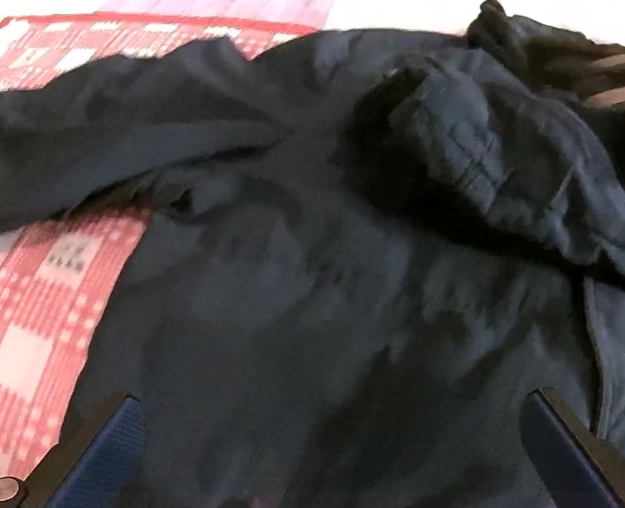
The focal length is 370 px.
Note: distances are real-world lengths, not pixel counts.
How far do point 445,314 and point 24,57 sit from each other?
466 millimetres

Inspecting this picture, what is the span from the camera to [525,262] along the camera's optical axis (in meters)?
0.202

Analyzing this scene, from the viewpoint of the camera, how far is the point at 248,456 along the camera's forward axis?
151 mm

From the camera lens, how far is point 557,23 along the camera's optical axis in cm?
42.4

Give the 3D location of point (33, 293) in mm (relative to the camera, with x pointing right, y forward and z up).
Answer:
(-168, 192, -24)

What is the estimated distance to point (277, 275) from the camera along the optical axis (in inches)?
7.81

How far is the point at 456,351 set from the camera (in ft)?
0.584

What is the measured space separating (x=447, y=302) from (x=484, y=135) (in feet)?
0.293

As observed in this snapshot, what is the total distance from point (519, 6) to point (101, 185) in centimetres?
58.0

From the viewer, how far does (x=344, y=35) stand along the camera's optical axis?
0.304 meters

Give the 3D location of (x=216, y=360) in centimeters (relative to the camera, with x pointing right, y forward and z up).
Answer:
(-4.5, 17.3, -4.9)

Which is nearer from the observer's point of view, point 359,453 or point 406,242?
point 359,453

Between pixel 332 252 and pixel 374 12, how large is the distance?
328mm

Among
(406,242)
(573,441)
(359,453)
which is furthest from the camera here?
(406,242)

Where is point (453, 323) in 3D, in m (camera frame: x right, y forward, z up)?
(0.071, 0.186, -0.035)

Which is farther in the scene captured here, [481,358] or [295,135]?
[295,135]

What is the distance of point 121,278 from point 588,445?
210 mm

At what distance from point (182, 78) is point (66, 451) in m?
0.227

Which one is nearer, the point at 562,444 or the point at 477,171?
the point at 562,444

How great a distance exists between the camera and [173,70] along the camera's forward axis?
229 millimetres

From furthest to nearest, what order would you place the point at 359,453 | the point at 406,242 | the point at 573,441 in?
the point at 406,242 > the point at 359,453 > the point at 573,441

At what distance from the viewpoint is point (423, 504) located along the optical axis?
0.451 ft

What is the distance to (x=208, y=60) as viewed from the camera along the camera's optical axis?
0.794ft
